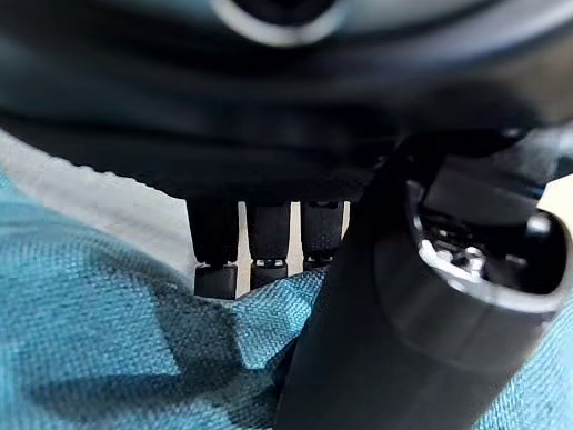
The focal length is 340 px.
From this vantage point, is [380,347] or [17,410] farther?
[17,410]

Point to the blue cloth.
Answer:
(61, 370)

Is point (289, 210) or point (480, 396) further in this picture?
point (289, 210)

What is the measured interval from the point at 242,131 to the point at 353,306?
0.04 m

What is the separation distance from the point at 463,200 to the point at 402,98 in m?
0.02

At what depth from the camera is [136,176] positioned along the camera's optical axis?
81 mm

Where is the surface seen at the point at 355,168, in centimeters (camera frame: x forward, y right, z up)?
(7.4, 1.5, 1.0)

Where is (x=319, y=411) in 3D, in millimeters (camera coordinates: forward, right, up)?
(71, 7, -43)

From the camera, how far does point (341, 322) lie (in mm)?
67

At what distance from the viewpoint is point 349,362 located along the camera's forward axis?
6.5cm

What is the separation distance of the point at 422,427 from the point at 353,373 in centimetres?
1.7

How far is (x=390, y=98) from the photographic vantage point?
54 millimetres

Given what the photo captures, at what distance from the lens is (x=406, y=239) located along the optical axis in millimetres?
58

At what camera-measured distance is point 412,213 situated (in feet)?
0.20

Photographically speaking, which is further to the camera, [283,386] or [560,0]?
[283,386]

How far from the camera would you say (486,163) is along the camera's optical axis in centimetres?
5.9

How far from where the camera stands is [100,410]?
83 millimetres

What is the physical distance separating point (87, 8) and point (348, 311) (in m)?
0.06
